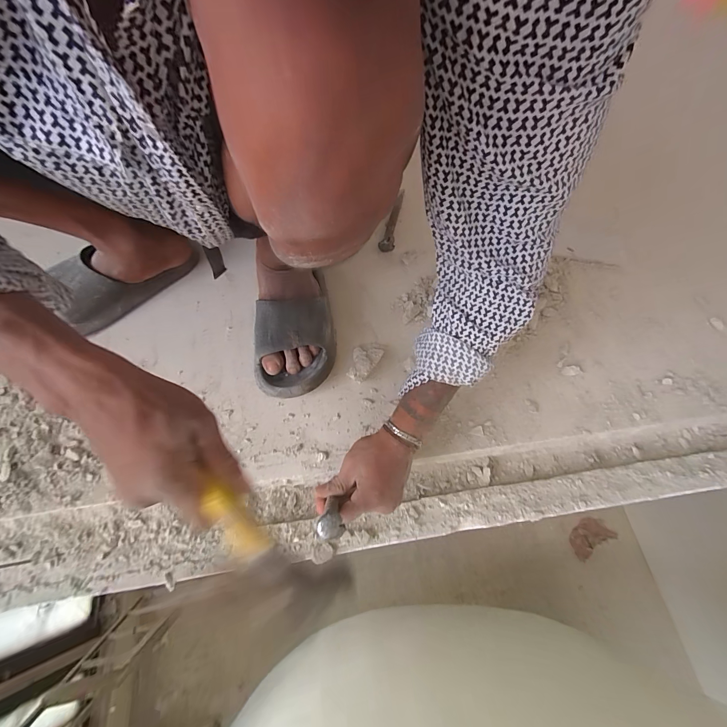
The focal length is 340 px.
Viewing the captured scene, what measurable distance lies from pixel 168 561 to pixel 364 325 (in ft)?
1.429

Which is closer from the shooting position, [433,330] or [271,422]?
[433,330]

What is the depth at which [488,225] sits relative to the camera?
29.7 cm

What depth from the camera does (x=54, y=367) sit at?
0.227 m

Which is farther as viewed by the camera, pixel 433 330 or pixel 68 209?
pixel 68 209

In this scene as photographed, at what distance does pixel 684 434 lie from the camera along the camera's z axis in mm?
581

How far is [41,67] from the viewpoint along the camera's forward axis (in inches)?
6.99

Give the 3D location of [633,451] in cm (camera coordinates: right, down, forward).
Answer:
(44.6, 14.5, 55.9)

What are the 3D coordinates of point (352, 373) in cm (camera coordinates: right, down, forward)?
(-1.6, 1.6, 50.6)

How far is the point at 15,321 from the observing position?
0.221 meters

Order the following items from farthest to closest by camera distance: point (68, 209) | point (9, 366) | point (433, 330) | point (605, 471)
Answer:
point (605, 471)
point (68, 209)
point (433, 330)
point (9, 366)

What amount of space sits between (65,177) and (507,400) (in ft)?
1.792

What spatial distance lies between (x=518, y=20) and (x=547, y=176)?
0.348ft

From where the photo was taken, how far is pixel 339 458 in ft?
1.550

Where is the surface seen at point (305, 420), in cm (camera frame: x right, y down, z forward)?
(-8.5, 8.3, 49.3)

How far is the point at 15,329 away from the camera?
22.1 centimetres

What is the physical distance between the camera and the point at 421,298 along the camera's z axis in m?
0.583

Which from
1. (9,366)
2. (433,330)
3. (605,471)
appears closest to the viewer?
(9,366)

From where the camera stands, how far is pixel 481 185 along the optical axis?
263mm

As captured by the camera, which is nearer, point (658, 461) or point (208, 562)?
point (208, 562)

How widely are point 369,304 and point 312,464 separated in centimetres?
28.8

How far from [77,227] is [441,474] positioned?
24.09 inches

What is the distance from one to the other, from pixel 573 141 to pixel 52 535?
2.346 ft
